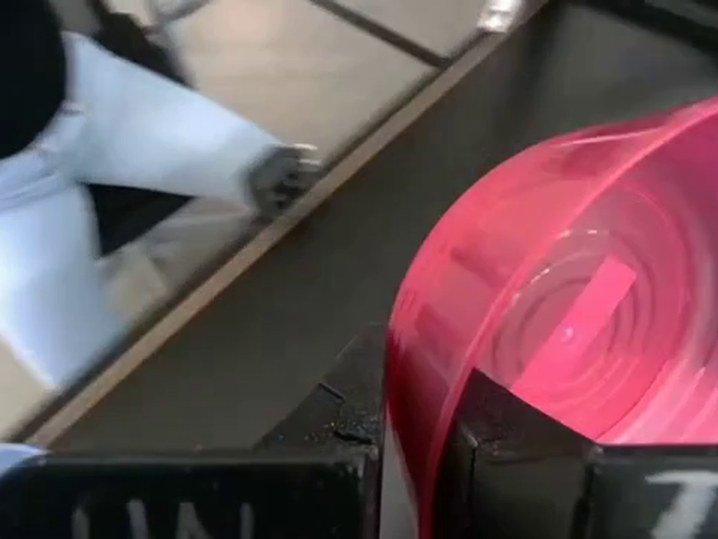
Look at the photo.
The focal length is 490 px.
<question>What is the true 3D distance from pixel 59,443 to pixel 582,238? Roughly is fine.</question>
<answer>About 37 centimetres apart.</answer>
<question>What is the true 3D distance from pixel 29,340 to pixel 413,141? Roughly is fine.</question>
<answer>About 63 centimetres apart.</answer>
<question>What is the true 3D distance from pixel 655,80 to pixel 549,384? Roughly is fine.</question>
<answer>About 47 centimetres apart.</answer>
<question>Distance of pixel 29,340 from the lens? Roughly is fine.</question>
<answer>Depth: 70 centimetres.</answer>
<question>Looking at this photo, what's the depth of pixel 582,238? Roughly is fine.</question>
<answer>Close to 13 centimetres.</answer>
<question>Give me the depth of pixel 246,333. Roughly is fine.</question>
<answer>Estimated at 38 centimetres.</answer>
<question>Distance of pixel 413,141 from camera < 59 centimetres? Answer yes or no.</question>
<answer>yes</answer>
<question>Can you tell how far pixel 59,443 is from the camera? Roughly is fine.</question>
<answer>The camera is 34 centimetres from pixel 59,443.</answer>
